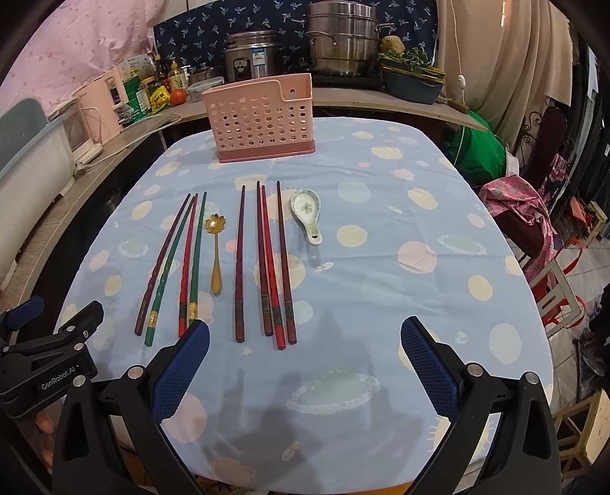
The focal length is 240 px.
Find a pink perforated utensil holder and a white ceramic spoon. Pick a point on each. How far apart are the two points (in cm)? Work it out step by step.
Pink perforated utensil holder: at (263, 118), depth ≈ 34.5 cm
White ceramic spoon: at (307, 213), depth ≈ 29.4 cm
Offset in the image plane ≈ 19.3 cm
Depth offset = 34.5 − 29.4 = 5.1 cm
Straight-line distance = √(offset in the image plane² + depth offset²) = √(19.3² + 5.1²) = 20.0 cm
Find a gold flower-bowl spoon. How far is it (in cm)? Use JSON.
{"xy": [215, 251], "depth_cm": 26.7}
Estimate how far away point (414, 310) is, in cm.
20.6
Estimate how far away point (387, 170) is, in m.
0.356
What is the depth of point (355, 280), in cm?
23.2
